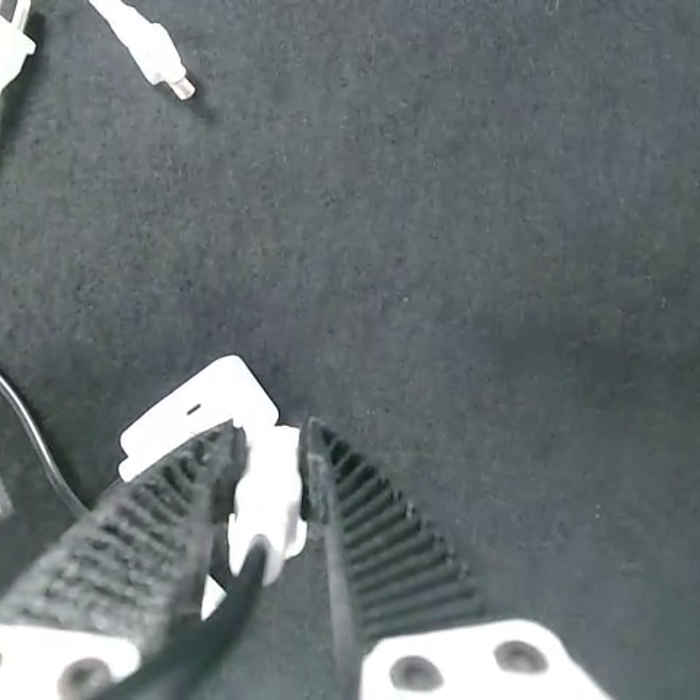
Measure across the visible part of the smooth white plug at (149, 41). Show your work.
Real span ≈ 1.5 cm
Edge pixels: (132, 54), (166, 29)
Span in the image = √((166 - 132)² + (54 - 29)²) = 42 px
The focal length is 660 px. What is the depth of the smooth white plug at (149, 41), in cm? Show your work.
Distance from the camera = focal length · real span / span in the image = 660 · 1.5 / 42 = 23.6 cm
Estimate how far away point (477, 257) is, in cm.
23.6
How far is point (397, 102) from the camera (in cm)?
23.9
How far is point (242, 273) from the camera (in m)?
0.24
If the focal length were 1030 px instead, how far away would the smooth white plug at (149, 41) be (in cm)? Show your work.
Distance from the camera = focal length · real span / span in the image = 1030 · 1.5 / 42 = 36.8 cm
